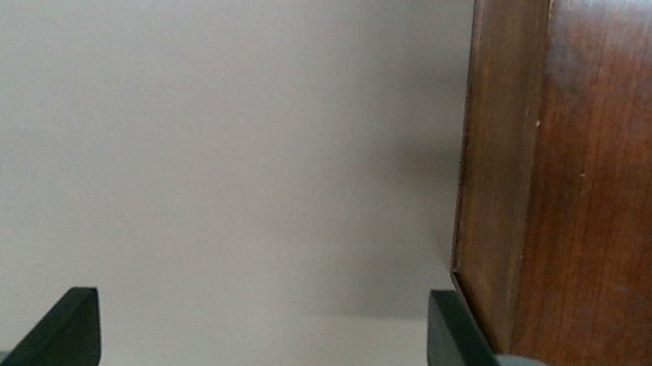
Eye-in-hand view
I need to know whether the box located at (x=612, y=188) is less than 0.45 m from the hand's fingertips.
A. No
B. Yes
B

